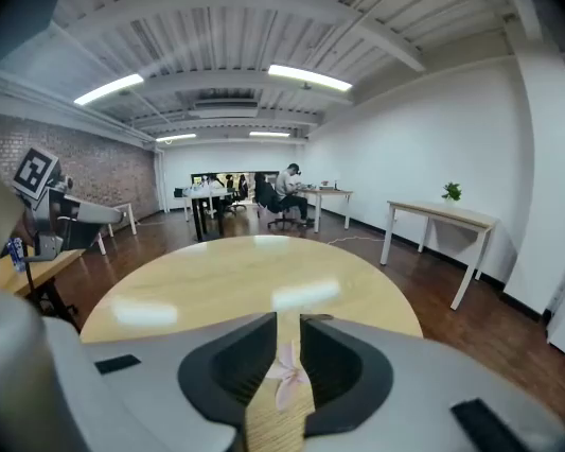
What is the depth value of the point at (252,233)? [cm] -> 273.7 centimetres from the camera.
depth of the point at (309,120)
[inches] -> 161.3 inches or so.
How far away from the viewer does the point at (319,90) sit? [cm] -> It's roughly 246.8 centimetres from the lens.
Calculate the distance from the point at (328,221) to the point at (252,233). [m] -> 1.753 metres
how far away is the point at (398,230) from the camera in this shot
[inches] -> Somewhere near 92.6 inches.
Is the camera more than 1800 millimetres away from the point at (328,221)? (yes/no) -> yes
